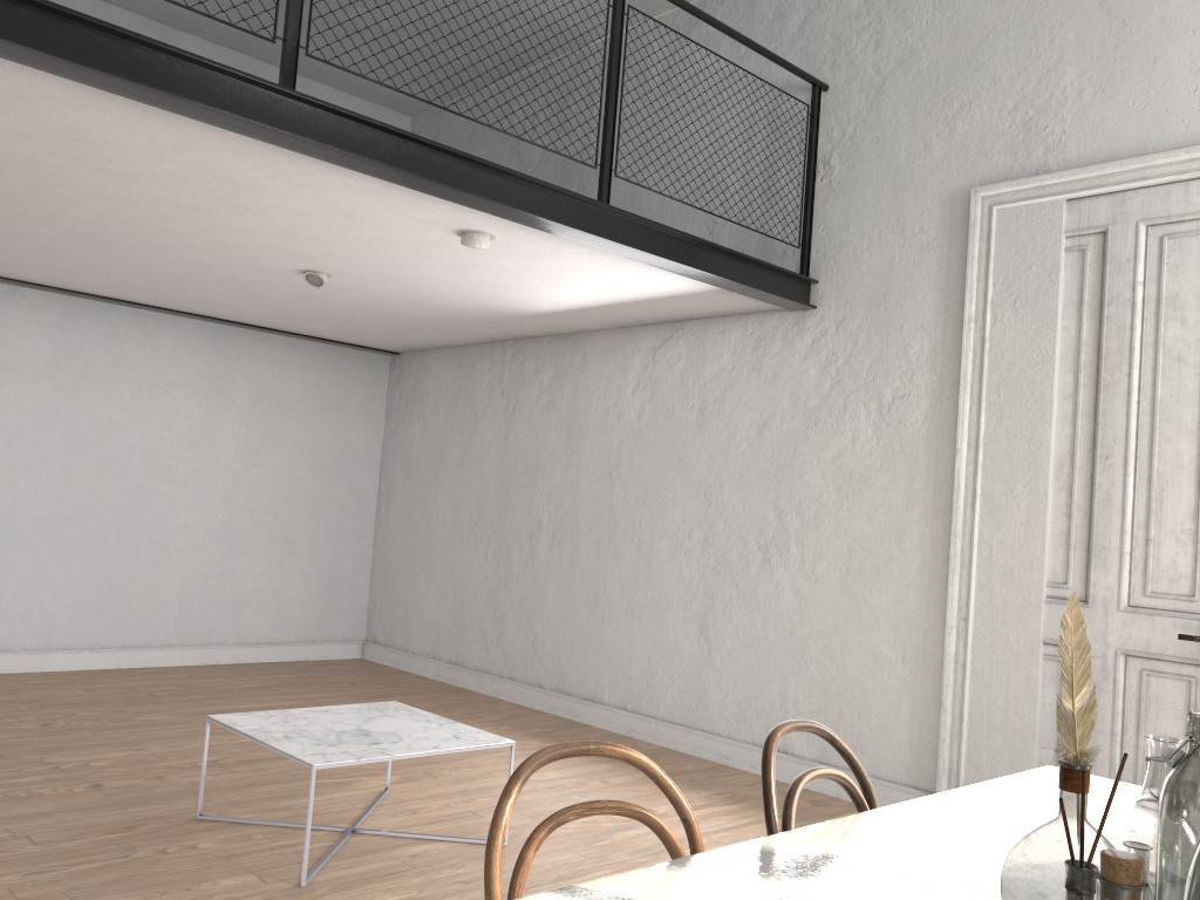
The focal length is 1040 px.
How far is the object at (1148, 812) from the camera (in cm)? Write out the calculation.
Edge pixels: (1173, 737), (1145, 884)
True size: about 23.4 cm
Size in the image = sqrt((1173 - 1145)^2 + (884 - 737)^2) = 150 px
Distance = focal length * true size / size in the image = 1040 * 23.4 / 150 = 162.2 cm
